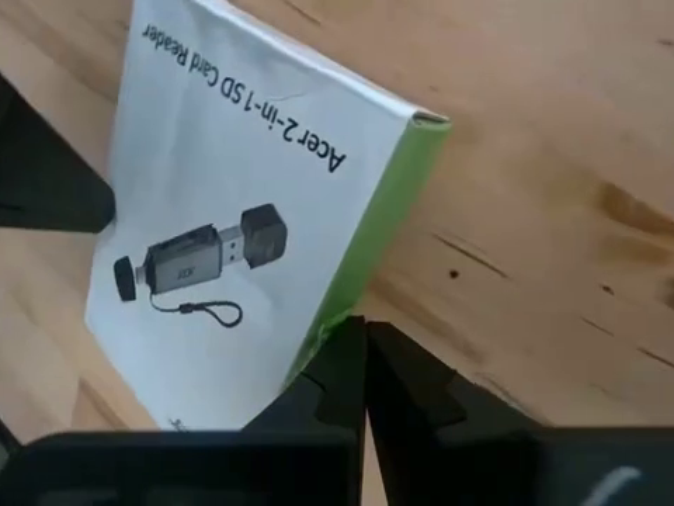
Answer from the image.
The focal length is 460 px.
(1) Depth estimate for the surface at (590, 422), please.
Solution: The depth is 9.9 centimetres.
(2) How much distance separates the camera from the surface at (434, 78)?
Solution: It's 9.7 centimetres away.
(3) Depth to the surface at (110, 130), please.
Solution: About 15.3 centimetres from the camera.
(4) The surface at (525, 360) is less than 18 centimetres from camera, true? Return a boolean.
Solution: True
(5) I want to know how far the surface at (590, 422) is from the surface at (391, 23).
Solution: That's roughly 9.6 centimetres.
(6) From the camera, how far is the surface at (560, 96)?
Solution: I'd say 8.7 centimetres.
